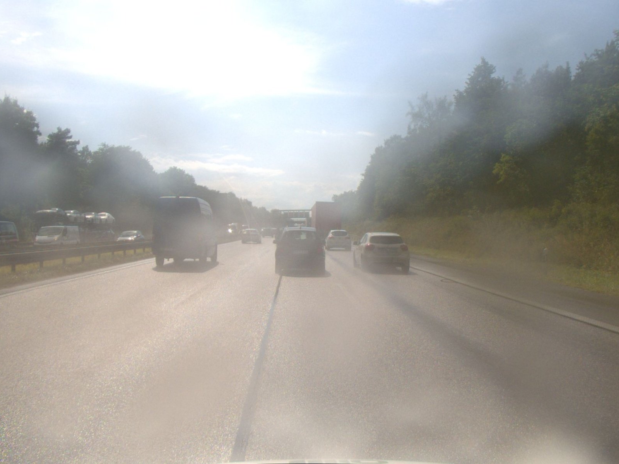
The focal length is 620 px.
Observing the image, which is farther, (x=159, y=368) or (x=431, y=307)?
(x=431, y=307)

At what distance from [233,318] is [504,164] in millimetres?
40159

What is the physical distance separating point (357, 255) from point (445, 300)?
11.3m

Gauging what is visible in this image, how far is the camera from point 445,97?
69.6 meters

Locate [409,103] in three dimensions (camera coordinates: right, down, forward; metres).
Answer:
(11.07, -13.71, 69.55)

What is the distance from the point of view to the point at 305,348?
827 cm

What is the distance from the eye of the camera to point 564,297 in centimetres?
1498

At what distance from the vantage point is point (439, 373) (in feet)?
22.7

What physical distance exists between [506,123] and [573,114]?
9.36m

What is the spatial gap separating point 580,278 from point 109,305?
578 inches

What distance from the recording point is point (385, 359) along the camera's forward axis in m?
7.49

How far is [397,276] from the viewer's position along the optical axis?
20658 mm

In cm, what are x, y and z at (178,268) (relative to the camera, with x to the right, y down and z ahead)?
(-494, 131, 2350)

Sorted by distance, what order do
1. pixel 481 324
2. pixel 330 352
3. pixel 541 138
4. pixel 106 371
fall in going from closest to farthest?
pixel 106 371 → pixel 330 352 → pixel 481 324 → pixel 541 138

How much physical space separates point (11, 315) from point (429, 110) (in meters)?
62.1

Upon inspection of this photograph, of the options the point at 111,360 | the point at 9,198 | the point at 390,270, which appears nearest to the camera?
the point at 111,360

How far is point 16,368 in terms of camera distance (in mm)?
6847

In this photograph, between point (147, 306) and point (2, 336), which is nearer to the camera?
point (2, 336)

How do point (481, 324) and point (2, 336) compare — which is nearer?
point (2, 336)

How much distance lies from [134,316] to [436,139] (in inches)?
2461

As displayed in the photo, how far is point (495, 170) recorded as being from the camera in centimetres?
4687

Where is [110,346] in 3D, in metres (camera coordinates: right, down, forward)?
(-2.57, 1.41, 8.08)

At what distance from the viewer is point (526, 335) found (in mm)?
9354
